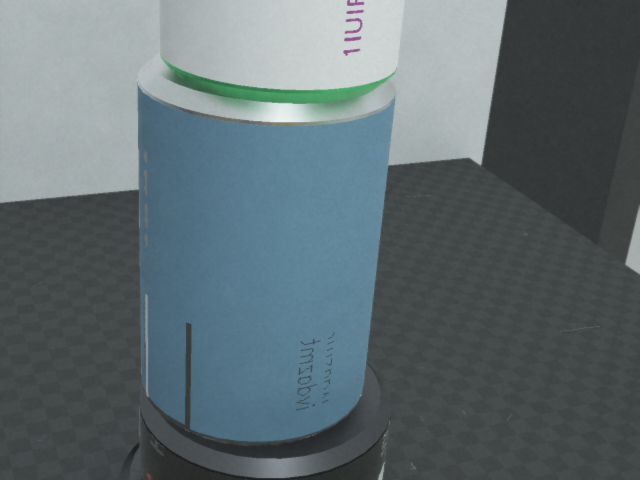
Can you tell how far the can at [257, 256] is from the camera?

That's 25.7 centimeters.

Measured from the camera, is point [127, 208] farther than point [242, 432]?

yep

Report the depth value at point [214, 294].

I'd estimate 26.4 centimeters.

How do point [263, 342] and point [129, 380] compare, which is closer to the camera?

It looks like point [263, 342] is nearer.

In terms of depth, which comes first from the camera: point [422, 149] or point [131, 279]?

Point [131, 279].

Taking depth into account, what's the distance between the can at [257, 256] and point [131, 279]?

About 27.8 centimeters apart.

